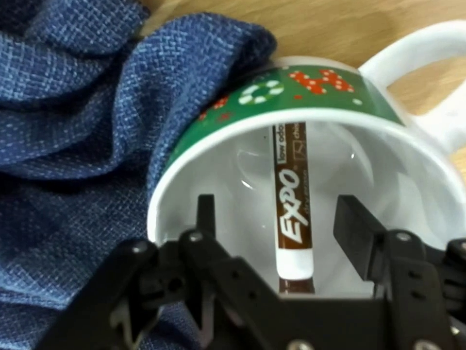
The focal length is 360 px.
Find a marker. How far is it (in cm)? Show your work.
Pixel: (293, 195)
Endpoints: (276, 209), (309, 207)
Size in pixels = √((309 - 276)² + (209 - 207)²) = 33 px
Physical size ≈ 1.5 cm
Depth = focal length × physical size / size in pixels = 360 × 1.5 / 33 = 16.4 cm
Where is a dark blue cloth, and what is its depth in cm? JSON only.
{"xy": [41, 145], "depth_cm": 17.1}
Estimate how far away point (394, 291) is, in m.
0.088
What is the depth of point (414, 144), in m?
0.104
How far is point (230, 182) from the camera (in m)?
0.199
